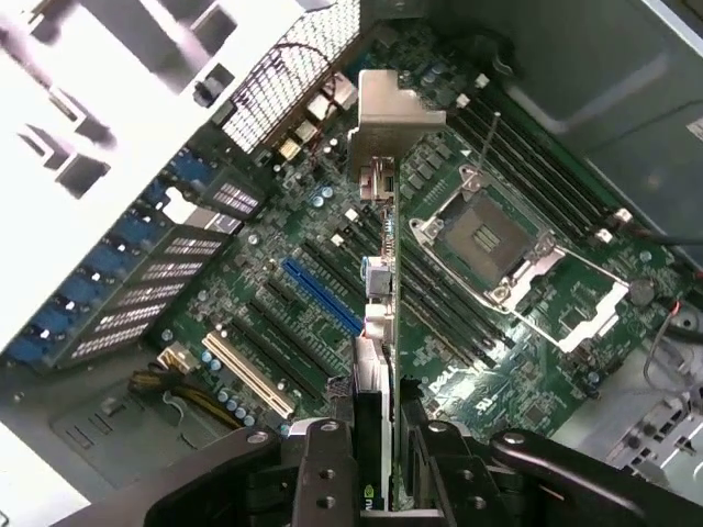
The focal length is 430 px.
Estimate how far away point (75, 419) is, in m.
0.22
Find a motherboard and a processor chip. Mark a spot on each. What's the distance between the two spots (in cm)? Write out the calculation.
Motherboard: at (531, 296), depth: about 32.8 cm
Processor chip: at (491, 244), depth: about 32.8 cm
Offset in the image plane: about 5.0 cm
Depth offset = 32.8 - 32.8 = 0.0 cm
Distance = sqrt(offset in the image plane^2 + depth offset^2) = sqrt(5.0^2 + 0.0^2) = 5.0 cm
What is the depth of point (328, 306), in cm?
32.2
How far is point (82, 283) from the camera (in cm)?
21.2
